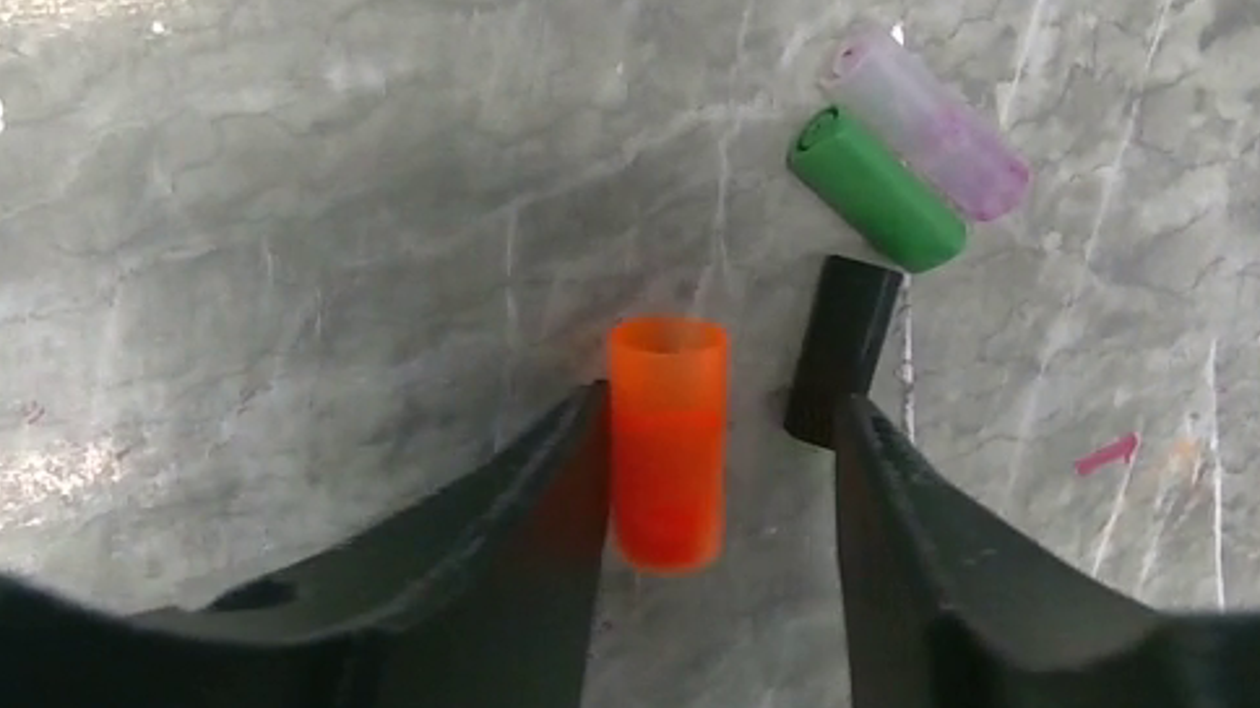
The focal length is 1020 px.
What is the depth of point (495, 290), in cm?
14.5
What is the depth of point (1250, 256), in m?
0.214
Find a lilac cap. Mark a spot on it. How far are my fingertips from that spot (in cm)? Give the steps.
Where the fingertips would meet: at (723, 414), depth ≈ 14.9 cm
Lilac cap: at (951, 144), depth ≈ 16.3 cm
Ahead = object depth − fingertip depth = 16.3 − 14.9 = 1.4 cm
Right of the fingertips ≈ 3.6 cm
Down from the fingertips ≈ -4.1 cm
Straight-line distance = √(ahead² + right² + down²) = √(1.4² + 3.6² + (-4.1)²) = 5.6 cm
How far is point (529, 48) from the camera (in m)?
0.143
